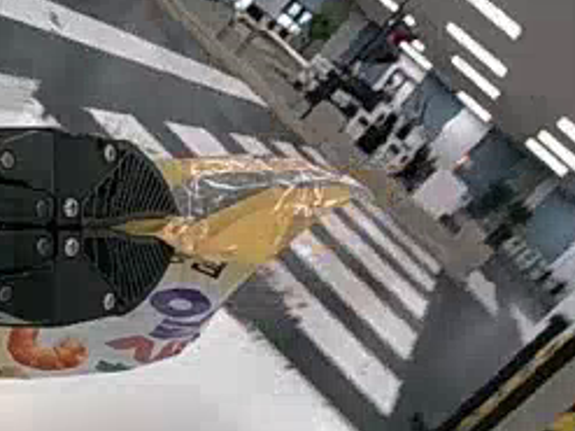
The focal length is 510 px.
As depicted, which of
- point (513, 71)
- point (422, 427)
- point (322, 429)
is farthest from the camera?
point (513, 71)

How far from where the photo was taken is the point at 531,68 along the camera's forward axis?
6.59m

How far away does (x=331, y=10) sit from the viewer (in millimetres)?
12676

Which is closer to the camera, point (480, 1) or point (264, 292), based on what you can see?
point (264, 292)

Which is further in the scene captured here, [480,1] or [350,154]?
[350,154]

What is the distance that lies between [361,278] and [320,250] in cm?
41.9

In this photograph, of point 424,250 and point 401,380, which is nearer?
point 401,380

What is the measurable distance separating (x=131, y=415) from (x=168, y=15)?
736.0 cm

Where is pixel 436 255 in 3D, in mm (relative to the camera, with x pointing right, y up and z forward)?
(1977, -524, 6552)

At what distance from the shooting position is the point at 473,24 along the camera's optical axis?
704.4 cm

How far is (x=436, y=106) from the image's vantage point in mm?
12381

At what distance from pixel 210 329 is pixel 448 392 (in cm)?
290.9

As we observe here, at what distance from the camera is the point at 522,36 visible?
18.824ft

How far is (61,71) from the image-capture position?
3.03 m

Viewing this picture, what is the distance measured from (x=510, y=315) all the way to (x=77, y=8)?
21.044ft

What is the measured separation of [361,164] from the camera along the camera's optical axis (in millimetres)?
7971

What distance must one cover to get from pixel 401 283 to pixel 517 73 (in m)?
4.69

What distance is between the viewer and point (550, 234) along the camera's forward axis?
11886 millimetres

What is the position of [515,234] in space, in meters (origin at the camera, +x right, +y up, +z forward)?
(5.684, -0.462, 12.145)

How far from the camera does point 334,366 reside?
7.914 ft

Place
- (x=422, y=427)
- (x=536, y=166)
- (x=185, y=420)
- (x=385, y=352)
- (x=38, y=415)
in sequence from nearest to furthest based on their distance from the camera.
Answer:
(x=38, y=415) < (x=185, y=420) < (x=422, y=427) < (x=385, y=352) < (x=536, y=166)

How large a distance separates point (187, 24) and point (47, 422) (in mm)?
7445

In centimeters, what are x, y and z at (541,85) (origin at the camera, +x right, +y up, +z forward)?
(360.9, 186.0, 692.1)
